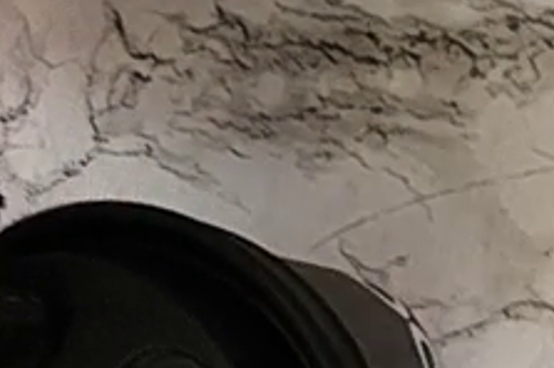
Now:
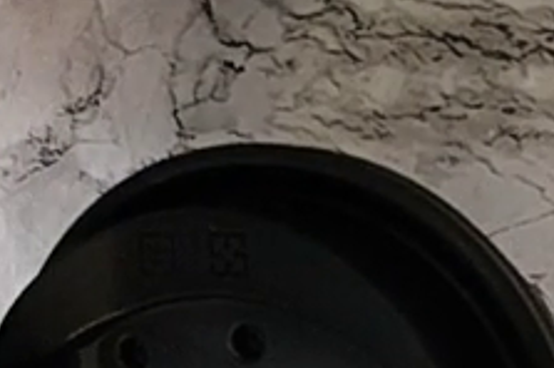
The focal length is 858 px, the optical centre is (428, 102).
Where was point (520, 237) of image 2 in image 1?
[387, 223]
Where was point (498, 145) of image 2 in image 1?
[367, 141]
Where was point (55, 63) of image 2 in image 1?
out of view
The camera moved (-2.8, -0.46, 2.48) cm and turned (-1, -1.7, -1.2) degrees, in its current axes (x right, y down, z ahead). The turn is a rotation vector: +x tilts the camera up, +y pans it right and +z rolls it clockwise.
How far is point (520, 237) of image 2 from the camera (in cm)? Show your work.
Same point in image 1: (387, 223)
Lens distortion: small
Corrected for the turn = (387, 223) rotated by (1, 1.7, 1.2) degrees = (410, 207)
Disparity in x = 410 − 520 = -110 px
Pixels from centre = 410 − 428 = -18 px
Depth = (focal length × move right − pixels from centre × move ahead) / disparity = (858 × (-2.8) − (-18) × 2.48) / (-110) = (-2402.4 − (-44.64)) / (-110) = -2357.76 / (-110) = 21.4 cm
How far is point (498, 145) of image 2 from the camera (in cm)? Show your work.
Same point in image 1: (367, 141)
Lens distortion: small
Corrected for the turn = (367, 141) rotated by (1, 1.7, 1.2) degrees = (392, 125)
Disparity in x = 392 − 498 = -106 px
Pixels from centre = 392 − 428 = -36 px
Depth = (focal length × move right − pixels from centre × move ahead) / disparity = (858 × (-2.8) − (-36) × 2.48) / (-106) = (-2402.4 − (-89.28)) / (-106) = -2313.12 / (-106) = 21.8 cm
